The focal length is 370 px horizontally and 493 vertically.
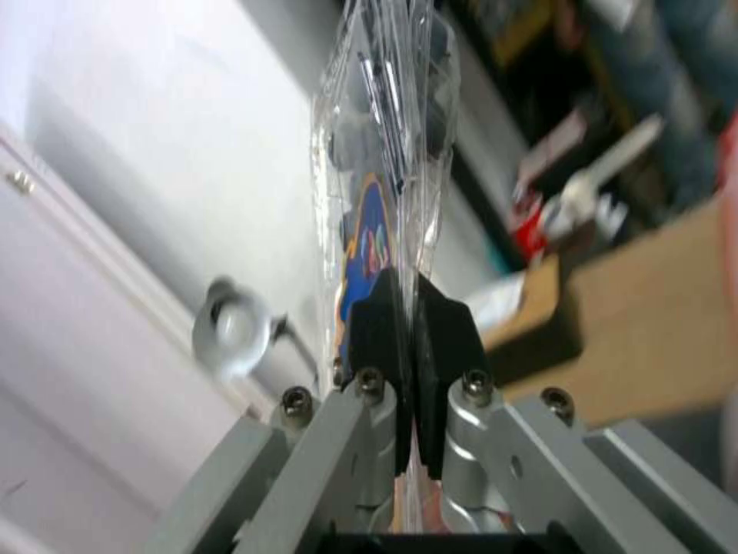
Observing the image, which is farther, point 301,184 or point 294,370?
point 294,370

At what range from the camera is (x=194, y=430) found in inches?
40.10

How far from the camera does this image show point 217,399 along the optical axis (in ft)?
3.24

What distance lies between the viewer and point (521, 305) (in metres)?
0.58

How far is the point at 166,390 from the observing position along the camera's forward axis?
97.1 cm

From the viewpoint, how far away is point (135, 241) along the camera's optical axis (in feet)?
3.30

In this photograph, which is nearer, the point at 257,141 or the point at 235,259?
the point at 257,141

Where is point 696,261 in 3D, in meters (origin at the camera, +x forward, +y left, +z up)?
(0.491, -0.433, 0.022)

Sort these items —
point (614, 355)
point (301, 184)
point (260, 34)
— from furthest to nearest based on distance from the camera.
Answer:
point (301, 184) > point (260, 34) > point (614, 355)

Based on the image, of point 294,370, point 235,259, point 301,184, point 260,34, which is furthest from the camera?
point 294,370

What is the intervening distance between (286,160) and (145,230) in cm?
47.1

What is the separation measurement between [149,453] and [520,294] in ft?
3.39

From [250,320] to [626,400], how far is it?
21.35 inches

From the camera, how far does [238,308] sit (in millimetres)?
603

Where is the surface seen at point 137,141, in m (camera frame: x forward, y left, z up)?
(0.848, 0.533, 0.242)

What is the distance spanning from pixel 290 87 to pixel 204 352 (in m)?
0.39

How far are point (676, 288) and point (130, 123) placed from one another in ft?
3.41

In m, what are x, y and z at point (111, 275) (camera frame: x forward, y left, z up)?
(0.862, 0.601, 0.013)

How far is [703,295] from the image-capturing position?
46.1 cm

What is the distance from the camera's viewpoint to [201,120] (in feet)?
2.56

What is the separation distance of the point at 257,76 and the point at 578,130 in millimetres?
875

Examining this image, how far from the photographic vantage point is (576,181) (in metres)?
0.94

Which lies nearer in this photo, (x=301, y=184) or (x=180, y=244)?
(x=301, y=184)
